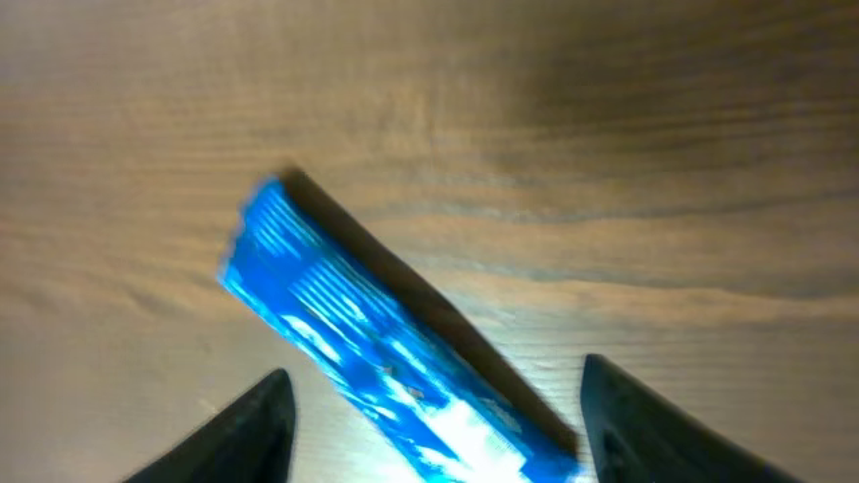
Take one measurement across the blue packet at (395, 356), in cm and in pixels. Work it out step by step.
Physical size ~ 4.7 cm
Endpoints: (352, 402), (424, 326)
Size in pixels = sqrt((424 - 352)**2 + (402 - 326)**2) = 105 px
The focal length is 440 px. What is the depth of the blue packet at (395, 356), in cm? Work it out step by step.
Distance = focal length * physical size / size in pixels = 440 * 4.7 / 105 = 19.7 cm
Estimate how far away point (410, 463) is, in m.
0.195
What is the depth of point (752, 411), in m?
0.176
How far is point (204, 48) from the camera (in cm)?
22.6
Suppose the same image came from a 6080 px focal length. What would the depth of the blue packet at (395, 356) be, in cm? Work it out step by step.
Distance = focal length * physical size / size in pixels = 6080 * 4.7 / 105 = 272.2 cm
